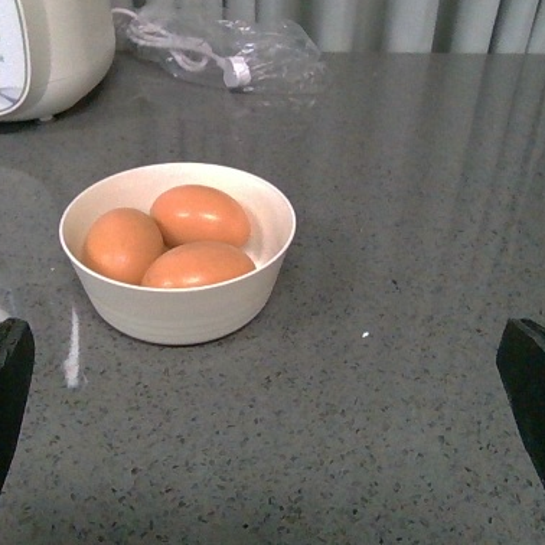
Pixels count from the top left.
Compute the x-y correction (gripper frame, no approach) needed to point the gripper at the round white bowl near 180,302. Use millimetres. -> left: 21 mm, down: 92 mm
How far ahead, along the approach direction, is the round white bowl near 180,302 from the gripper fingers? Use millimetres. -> roughly 120 mm
